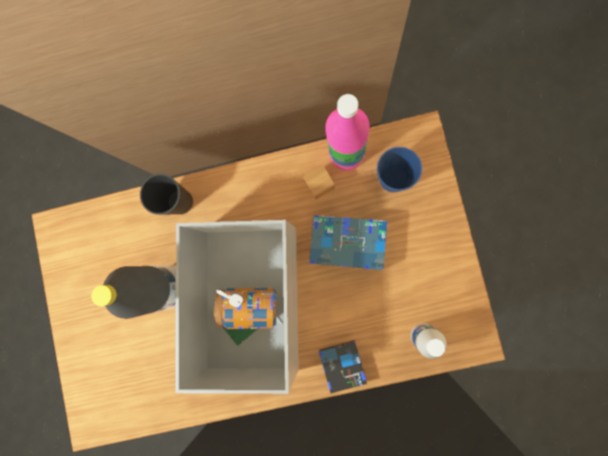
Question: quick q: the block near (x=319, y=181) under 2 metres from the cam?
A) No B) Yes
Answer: B)

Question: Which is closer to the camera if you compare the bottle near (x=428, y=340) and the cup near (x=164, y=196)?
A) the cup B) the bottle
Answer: B)

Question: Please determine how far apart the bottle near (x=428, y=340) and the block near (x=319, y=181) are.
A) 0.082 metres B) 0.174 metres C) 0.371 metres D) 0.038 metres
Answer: C)

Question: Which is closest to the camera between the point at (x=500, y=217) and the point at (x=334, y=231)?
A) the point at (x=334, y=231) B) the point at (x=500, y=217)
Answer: A)

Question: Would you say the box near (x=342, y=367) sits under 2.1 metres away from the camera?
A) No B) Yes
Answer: B)

